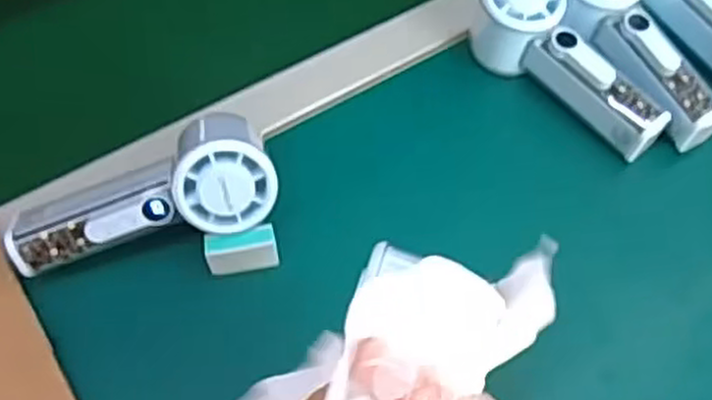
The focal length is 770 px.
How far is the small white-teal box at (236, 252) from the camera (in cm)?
45.7
